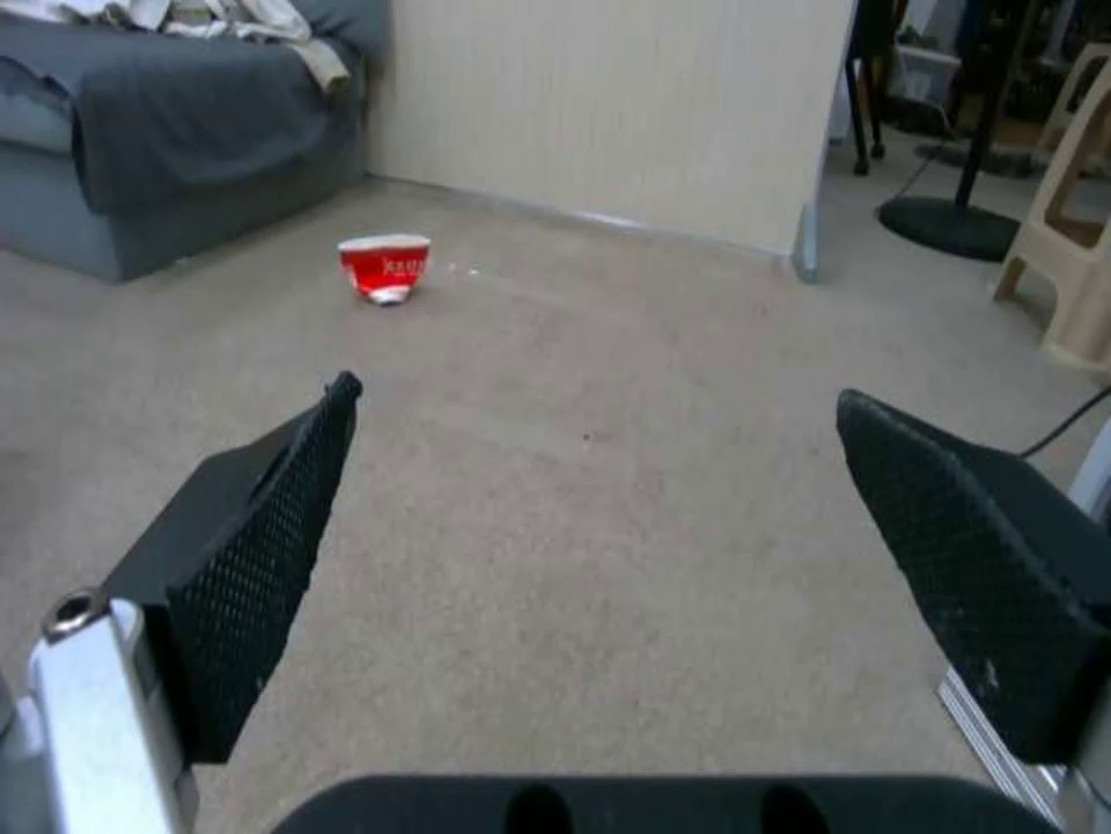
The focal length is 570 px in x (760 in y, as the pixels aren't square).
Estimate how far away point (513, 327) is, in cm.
98.0
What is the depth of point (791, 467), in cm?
73.7
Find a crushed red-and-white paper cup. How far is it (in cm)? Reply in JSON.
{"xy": [384, 266], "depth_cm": 98.9}
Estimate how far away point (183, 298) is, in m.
0.973
